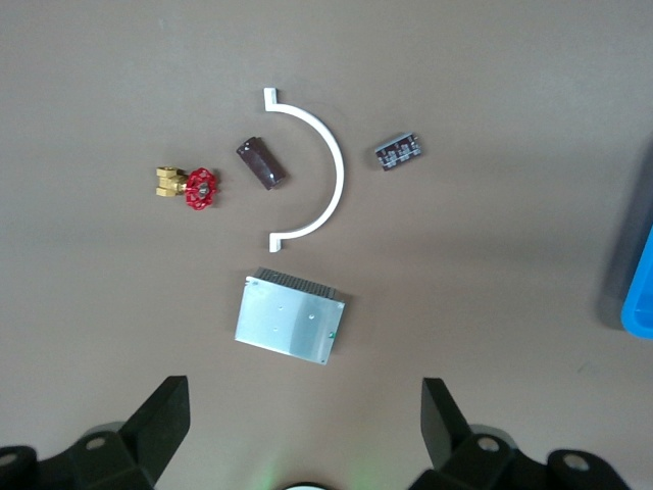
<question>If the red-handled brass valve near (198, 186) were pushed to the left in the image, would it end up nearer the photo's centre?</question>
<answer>no</answer>
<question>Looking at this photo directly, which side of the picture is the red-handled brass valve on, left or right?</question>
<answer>left</answer>
